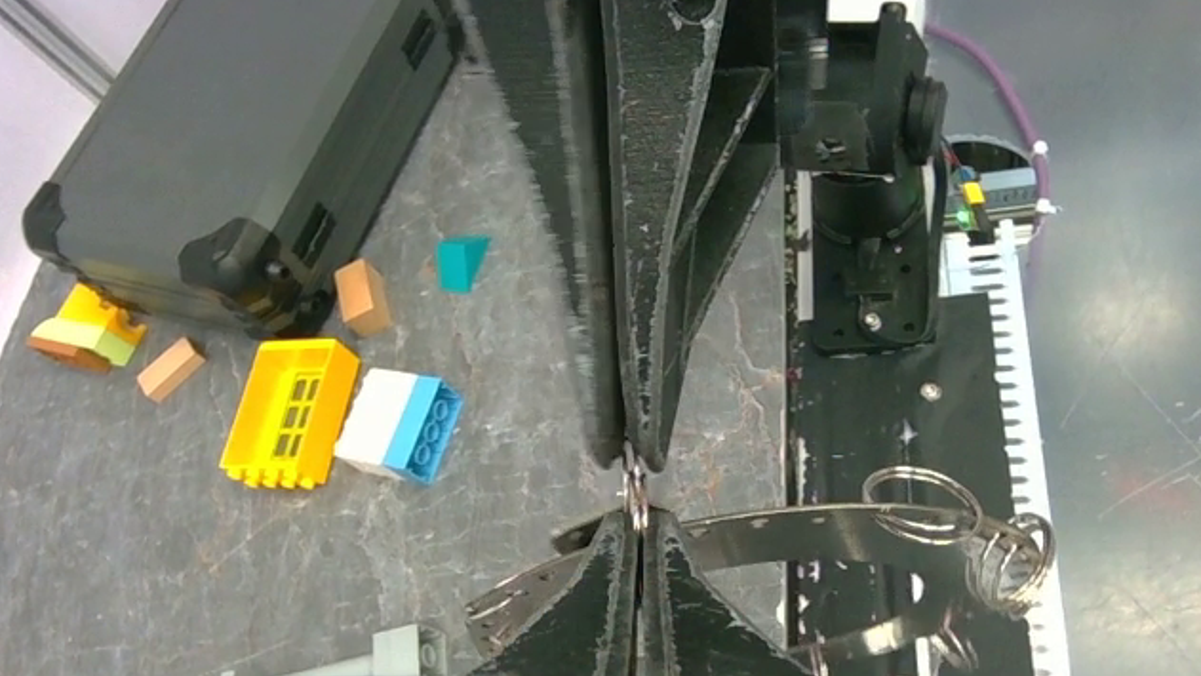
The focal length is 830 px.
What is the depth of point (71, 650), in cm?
56.9
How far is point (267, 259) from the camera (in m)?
0.552
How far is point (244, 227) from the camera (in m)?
0.544
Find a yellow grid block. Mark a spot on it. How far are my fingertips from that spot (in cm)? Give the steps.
Where the fingertips would meet: at (641, 530), depth ≈ 14.9 cm
Yellow grid block: at (305, 368), depth ≈ 57.5 cm
Forward = object depth - fingertip depth = 57.5 - 14.9 = 42.6 cm
Right of the fingertips ≈ -24.1 cm
Down from the fingertips ≈ -6.0 cm
Straight-line distance = sqrt(forward^2 + right^2 + down^2) = sqrt(42.6^2 + (-24.1)^2 + (-6.0)^2) = 49.3 cm
